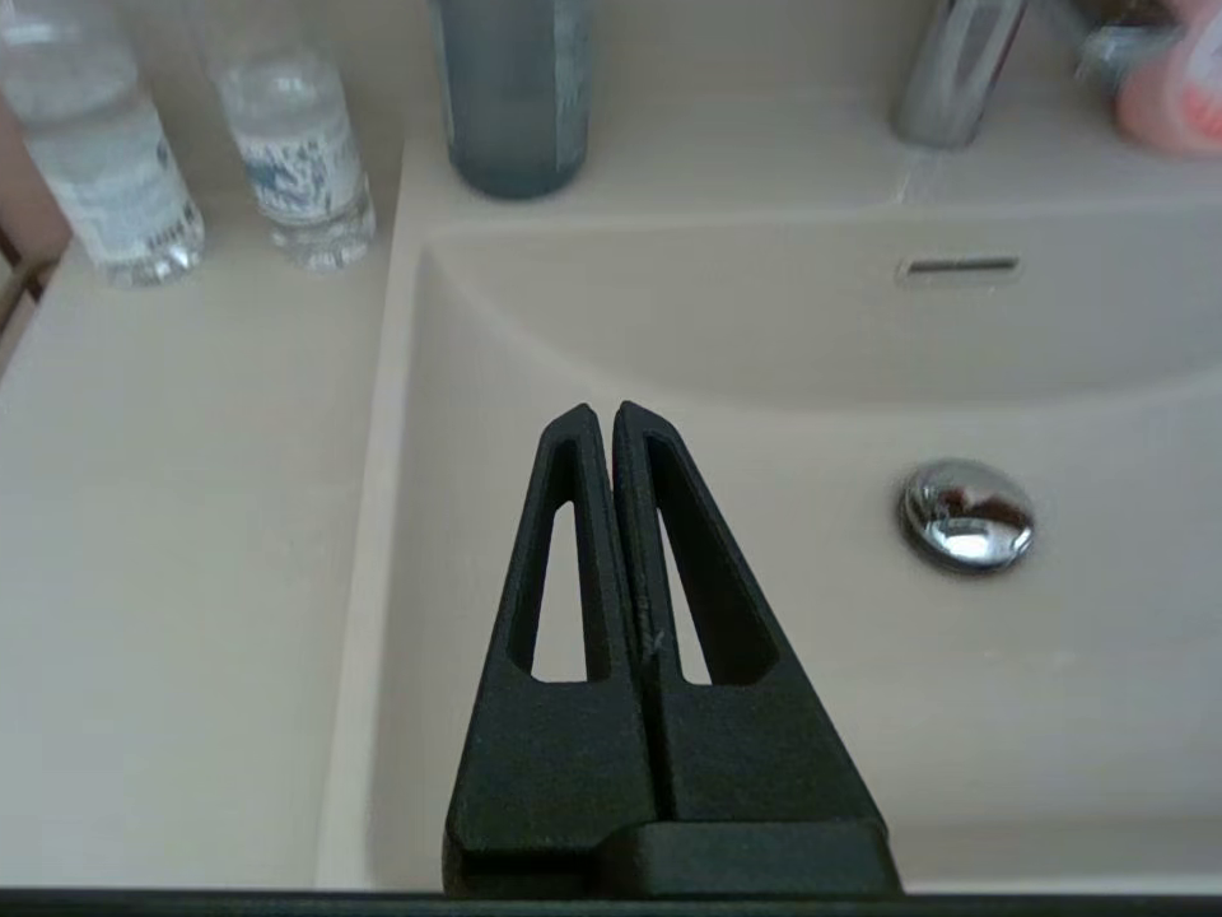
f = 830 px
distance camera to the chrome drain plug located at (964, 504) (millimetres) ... 450
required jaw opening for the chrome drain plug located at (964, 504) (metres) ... 0.069
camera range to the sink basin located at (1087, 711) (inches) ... 15.5
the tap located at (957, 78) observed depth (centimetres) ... 42.7
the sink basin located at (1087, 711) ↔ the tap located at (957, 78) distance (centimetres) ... 32.5
